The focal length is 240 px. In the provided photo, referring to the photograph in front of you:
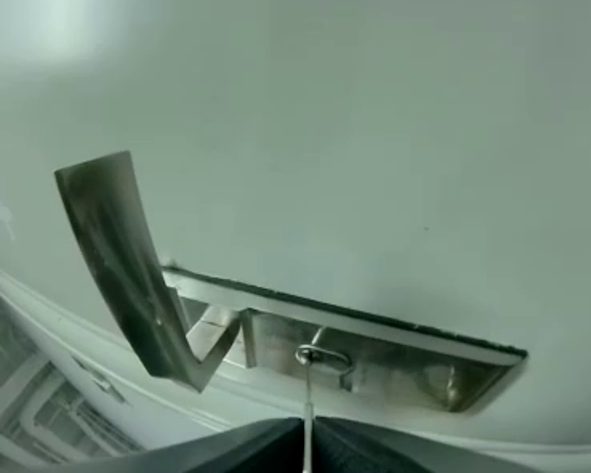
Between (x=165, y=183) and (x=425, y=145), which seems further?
(x=165, y=183)

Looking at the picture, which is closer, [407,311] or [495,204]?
[495,204]

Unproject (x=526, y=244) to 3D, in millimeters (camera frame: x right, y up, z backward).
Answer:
(100, 3, -82)

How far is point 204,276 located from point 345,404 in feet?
0.490

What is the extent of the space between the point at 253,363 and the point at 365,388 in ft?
0.268

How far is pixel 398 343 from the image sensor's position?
0.365 ft

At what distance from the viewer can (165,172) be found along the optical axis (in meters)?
0.126

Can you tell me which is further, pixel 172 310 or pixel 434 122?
pixel 172 310

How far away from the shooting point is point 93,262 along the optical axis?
0.072 m

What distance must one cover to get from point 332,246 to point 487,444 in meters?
0.254

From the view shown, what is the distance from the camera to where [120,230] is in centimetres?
7.6

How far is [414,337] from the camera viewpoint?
0.366 feet

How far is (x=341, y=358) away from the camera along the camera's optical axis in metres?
0.128

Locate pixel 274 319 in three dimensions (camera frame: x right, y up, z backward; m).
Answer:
(-0.012, -0.047, -0.131)

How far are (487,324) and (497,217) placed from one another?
60 millimetres

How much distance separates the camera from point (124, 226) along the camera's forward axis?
77mm

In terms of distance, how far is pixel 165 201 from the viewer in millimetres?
134
